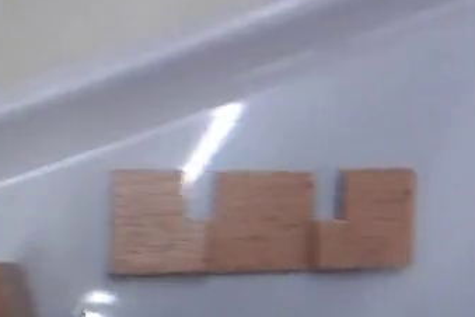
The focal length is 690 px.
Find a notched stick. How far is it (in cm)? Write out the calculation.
Location: (264, 222)
Opposite edges: (112, 223), (413, 221)
Size in the image = √((413 - 112)² + (223 - 221)²) = 301 px
True size ≈ 7.5 cm
Distance from the camera = focal length × true size / size in the image = 690 × 7.5 / 301 = 17.2 cm
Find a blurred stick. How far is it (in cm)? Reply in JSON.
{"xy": [9, 316], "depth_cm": 14.4}
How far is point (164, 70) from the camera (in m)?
0.17
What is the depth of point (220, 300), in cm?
17.1
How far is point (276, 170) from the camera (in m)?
0.17
